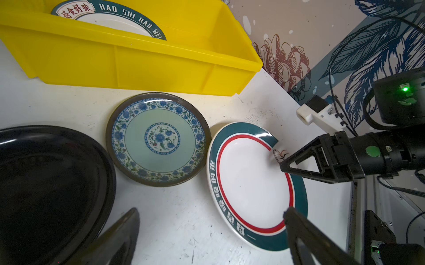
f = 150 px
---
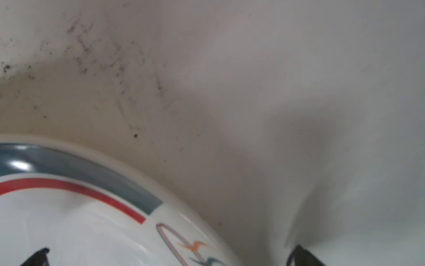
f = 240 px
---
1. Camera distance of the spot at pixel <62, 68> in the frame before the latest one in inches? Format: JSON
{"value_in": 7.8}
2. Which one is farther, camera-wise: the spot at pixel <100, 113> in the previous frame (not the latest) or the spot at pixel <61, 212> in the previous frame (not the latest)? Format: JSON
{"value": "spot at pixel <100, 113> in the previous frame (not the latest)"}
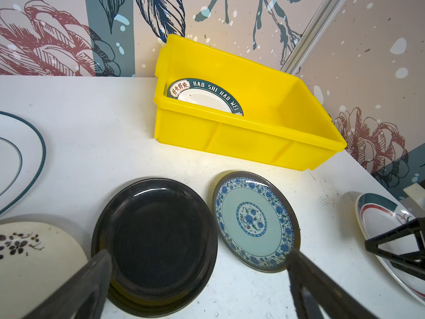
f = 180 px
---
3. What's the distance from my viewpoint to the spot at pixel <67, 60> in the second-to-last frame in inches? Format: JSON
{"value_in": 3.6}
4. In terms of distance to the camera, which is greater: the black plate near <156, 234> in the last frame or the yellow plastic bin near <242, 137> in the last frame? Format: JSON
{"value": "yellow plastic bin"}
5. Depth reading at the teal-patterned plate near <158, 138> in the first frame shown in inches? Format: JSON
{"value_in": 9.2}
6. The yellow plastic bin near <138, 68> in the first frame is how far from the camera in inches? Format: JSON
{"value_in": 9.0}
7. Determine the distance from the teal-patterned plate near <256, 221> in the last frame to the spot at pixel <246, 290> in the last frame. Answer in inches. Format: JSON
{"value_in": 3.7}
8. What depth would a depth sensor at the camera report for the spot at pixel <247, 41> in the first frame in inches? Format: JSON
{"value_in": 13.1}
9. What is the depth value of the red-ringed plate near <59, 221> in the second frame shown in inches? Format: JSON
{"value_in": 4.1}
